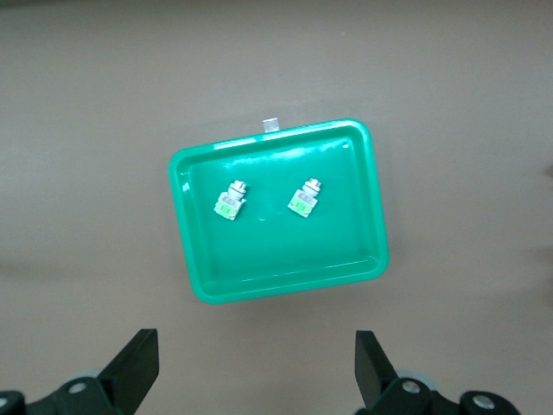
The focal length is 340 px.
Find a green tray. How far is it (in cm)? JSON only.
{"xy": [281, 277], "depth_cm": 57.8}
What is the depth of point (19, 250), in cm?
59.9
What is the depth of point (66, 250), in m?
0.596
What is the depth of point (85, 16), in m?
0.559
